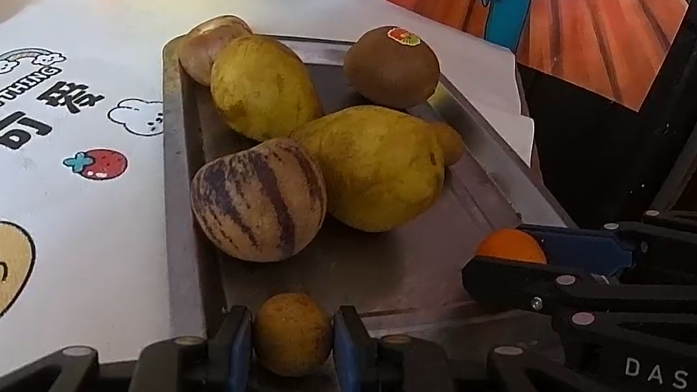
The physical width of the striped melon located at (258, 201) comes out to forty-nine millimetres.
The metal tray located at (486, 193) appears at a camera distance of two hundred seventy-seven millimetres.
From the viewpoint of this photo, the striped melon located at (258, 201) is one hundred seventy-eight millimetres away.
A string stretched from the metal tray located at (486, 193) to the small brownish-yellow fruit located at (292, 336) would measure one hundred eighty-three millimetres.
